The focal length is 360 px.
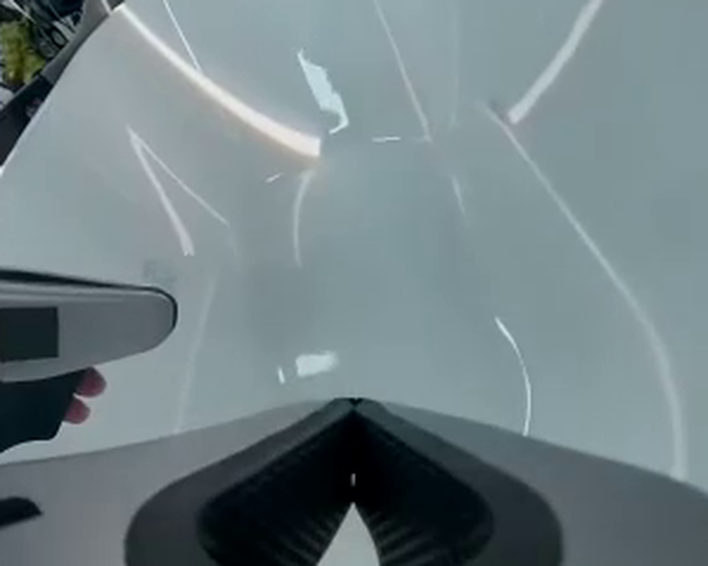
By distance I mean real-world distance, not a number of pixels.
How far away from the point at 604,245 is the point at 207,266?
0.534 meters

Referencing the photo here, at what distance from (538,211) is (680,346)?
0.192m

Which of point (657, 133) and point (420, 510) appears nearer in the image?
point (420, 510)

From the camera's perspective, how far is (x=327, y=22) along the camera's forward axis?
57.9 cm

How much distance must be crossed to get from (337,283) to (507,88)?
36.7 cm

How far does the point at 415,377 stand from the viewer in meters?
0.454

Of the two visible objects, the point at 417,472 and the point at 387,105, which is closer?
the point at 417,472

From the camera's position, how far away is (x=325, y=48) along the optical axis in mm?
616

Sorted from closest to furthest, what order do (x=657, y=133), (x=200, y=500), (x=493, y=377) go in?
(x=200, y=500), (x=657, y=133), (x=493, y=377)

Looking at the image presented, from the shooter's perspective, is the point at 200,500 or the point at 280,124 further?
the point at 280,124

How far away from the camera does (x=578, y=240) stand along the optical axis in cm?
27.9

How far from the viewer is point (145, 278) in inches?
16.91

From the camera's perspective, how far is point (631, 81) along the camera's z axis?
156 mm

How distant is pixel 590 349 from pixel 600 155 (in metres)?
0.169

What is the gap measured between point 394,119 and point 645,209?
54.7 centimetres

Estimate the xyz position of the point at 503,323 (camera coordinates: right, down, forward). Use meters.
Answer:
(0.188, 0.054, 0.439)

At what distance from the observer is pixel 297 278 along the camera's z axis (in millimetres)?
596

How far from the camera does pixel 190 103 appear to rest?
0.627 metres

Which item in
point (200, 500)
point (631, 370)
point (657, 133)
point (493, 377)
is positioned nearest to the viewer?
point (200, 500)

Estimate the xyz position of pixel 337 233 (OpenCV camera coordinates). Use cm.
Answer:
(-2.9, -8.6, 61.7)

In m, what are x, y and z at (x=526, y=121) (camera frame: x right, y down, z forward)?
(0.171, -0.155, 0.309)

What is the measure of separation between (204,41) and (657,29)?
2.432 ft

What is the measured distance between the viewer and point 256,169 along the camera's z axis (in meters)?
0.732
